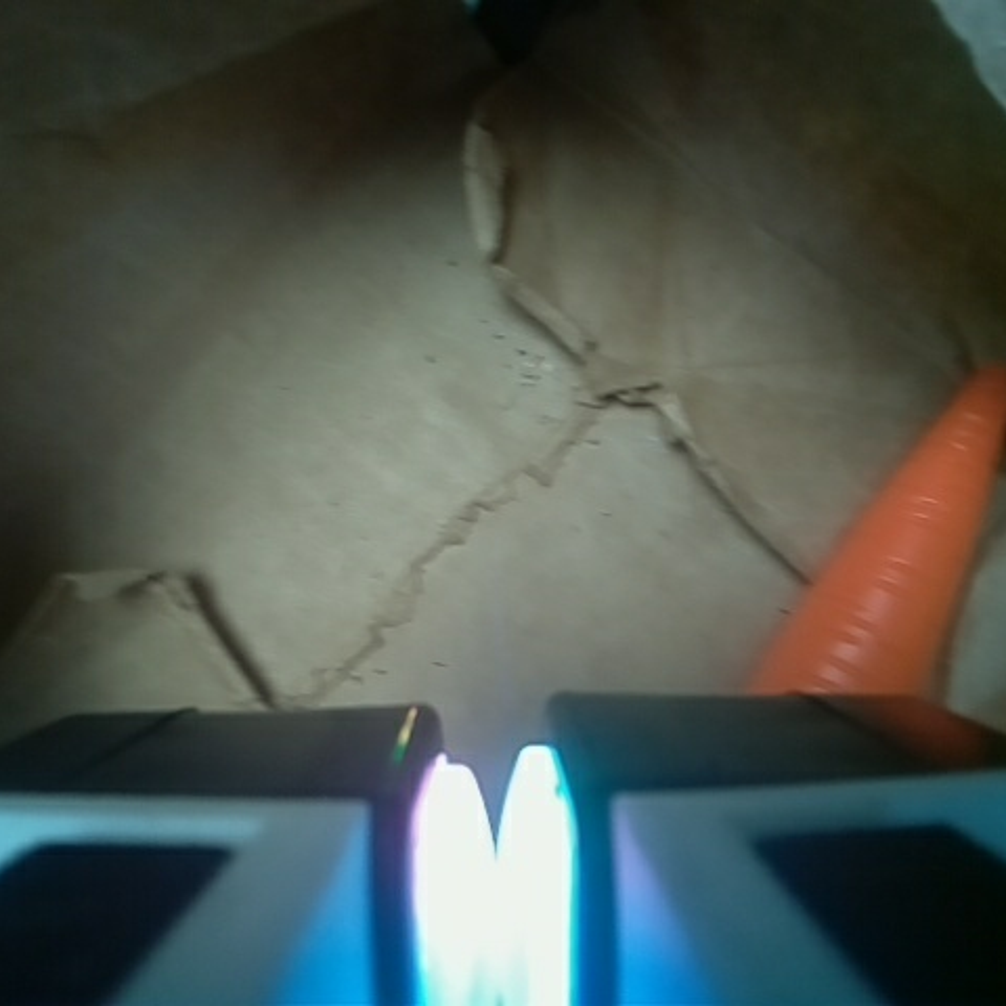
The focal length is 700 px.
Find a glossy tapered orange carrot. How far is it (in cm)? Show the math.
Position in the image: (902, 550)
Endpoints: (857, 516), (965, 589)
Apparent size = sqrt((965 - 857)^2 + (589 - 516)^2) = 130 px
Real size ≈ 2.5 cm
Depth = focal length * real size / apparent size = 700 * 2.5 / 130 = 13.5 cm
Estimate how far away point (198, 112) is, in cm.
13.6
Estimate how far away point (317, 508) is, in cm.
15.8
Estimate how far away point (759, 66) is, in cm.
13.7
